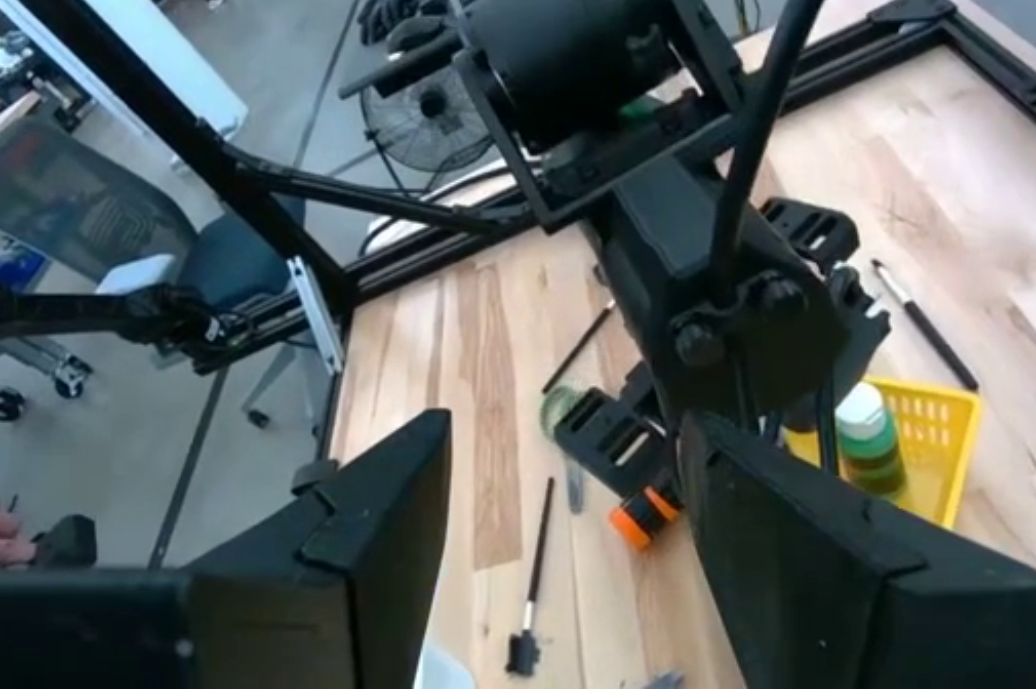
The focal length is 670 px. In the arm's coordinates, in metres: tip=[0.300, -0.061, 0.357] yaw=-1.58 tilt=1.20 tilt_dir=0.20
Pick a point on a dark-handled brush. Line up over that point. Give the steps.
Dark-handled brush: pixel (526, 651)
Going straight down, the gripper lands: below the image
Gap right in the image ≈ -0.187 m
Gap up in the image ≈ 0.106 m
Image right, in the arm's axes = (cos(yaw), sin(yaw)) = (cos(-1.58), sin(-1.58)) = (-0.009, -1.000)
Image up, in the arm's axes = (-sin(yaw), cos(yaw)) = (1.000, -0.009)
Move = gap right * image right + gap up * image up = -0.187 * (-0.009, -1.000) + 0.106 * (1.000, -0.009) = (0.108, 0.186) m
New position = tip + move = (0.300, -0.061) + (0.108, 0.186) = (0.408, 0.125) m
Length of the move = sqrt(0.108^2 + 0.186^2) = 0.215 m
Lined up already (within 0.02 m)? 0.215 >= 0.02, so no
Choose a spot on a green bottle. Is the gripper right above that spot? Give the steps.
Green bottle: pixel (866, 429)
Going straight down, the gripper lands: below the image
Gap right in the image ≈ 0.071 m
Gap up in the image ≈ 0.153 m
Image right, in the arm's axes = (cos(yaw), sin(yaw)) = (cos(-1.58), sin(-1.58)) = (-0.009, -1.000)
Image up, in the arm's axes = (-sin(yaw), cos(yaw)) = (1.000, -0.009)
Move = gap right * image right + gap up * image up = 0.071 * (-0.009, -1.000) + 0.153 * (1.000, -0.009) = (0.152, -0.072) m
New position = tip + move = (0.300, -0.061) + (0.152, -0.072) = (0.452, -0.133) m
Length of the move = sqrt(0.152^2 + (-0.072)^2) = 0.168 m
Lined up (within 0.02 m)? 0.168 >= 0.02, so no
